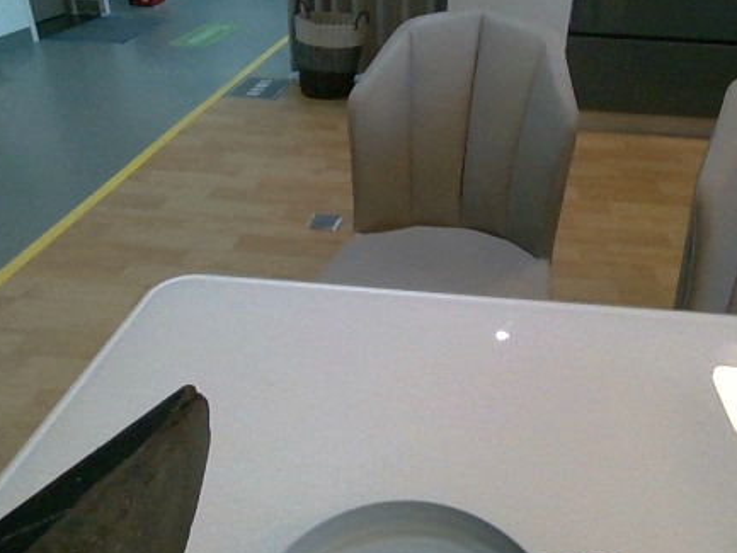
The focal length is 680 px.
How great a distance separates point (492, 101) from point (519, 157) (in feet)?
0.370

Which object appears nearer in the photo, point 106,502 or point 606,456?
point 106,502

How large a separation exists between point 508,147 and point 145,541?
1.209 meters

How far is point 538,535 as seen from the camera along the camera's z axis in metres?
0.498

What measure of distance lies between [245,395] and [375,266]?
26.01 inches

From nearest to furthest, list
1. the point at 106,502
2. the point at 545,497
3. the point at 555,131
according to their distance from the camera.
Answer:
the point at 106,502 < the point at 545,497 < the point at 555,131

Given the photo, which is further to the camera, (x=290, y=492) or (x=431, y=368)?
(x=431, y=368)

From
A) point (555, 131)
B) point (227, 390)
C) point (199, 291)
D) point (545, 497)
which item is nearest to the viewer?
point (545, 497)

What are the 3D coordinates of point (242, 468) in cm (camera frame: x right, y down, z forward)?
(-10.3, 15.8, 56.9)

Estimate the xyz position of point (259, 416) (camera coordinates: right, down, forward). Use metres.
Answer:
(-0.097, 0.126, 0.626)

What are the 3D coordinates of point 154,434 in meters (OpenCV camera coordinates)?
(-0.027, 0.020, 0.087)

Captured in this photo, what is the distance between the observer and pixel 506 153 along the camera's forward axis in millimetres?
1237

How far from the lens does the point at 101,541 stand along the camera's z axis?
74 mm

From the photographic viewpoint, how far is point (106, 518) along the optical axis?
0.247 feet

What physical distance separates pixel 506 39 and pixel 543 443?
798 mm

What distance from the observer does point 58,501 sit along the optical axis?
2.97 inches

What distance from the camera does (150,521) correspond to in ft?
0.278

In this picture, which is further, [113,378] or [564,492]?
[113,378]

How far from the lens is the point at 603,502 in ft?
1.712

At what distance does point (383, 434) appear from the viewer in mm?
599

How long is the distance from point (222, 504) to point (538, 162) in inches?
33.73

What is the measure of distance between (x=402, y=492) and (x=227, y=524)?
0.443ft

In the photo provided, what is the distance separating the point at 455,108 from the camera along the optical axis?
4.014 feet
